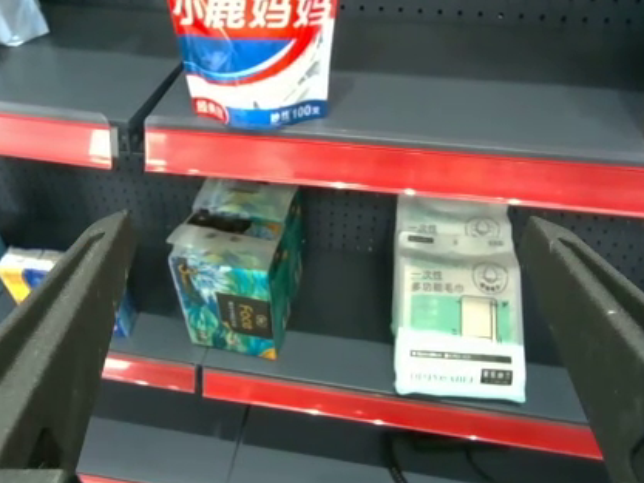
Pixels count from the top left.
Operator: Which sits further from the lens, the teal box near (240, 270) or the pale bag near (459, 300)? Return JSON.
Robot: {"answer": "pale bag"}
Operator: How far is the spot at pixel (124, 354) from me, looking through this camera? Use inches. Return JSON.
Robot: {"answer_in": 27.8}
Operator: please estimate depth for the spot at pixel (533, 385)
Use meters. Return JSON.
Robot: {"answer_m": 0.725}
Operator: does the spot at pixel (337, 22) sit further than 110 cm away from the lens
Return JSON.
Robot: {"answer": false}
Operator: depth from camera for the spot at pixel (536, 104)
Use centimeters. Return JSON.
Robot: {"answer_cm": 50.0}
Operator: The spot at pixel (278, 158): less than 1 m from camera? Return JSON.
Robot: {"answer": true}
